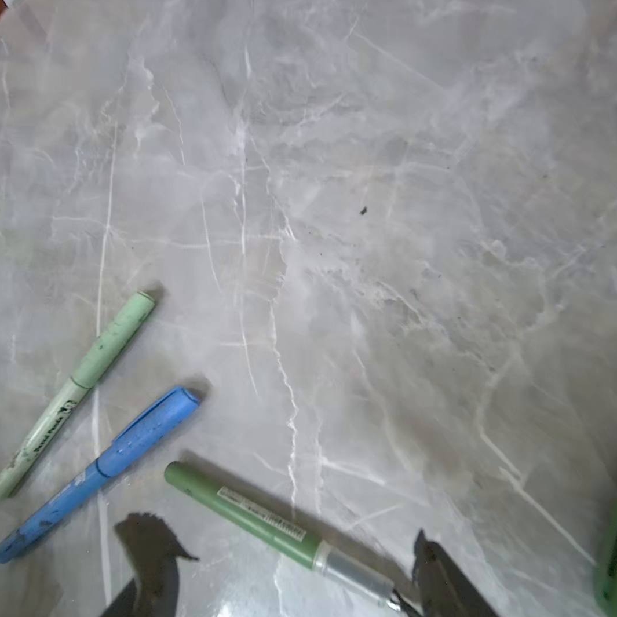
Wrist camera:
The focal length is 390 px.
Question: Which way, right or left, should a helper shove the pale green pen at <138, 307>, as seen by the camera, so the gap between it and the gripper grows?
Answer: Left.

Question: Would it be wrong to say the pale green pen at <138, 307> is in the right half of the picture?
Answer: Yes.

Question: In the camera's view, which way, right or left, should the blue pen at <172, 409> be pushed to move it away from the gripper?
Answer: Left.

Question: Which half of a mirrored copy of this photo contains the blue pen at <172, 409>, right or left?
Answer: Right.

